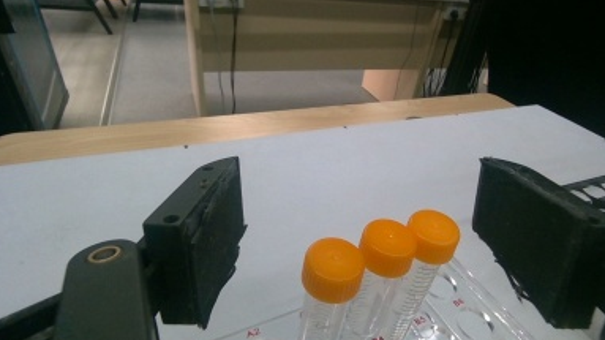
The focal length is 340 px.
(1) I'd like to know the width of the smooth orange screw cap at [387, 244]. Give it in centimeters. Round it. Use a full sentence.
Solution: A gripper closing on the smooth orange screw cap at [387, 244] needs an opening of about 2 cm.
(2) Please tell me the depth of the smooth orange screw cap at [387, 244] as seen from the camera. Give it in centimeters. Round it. Use a full sentence.
Solution: The estimated depth of the smooth orange screw cap at [387, 244] from the camera is 13 cm.
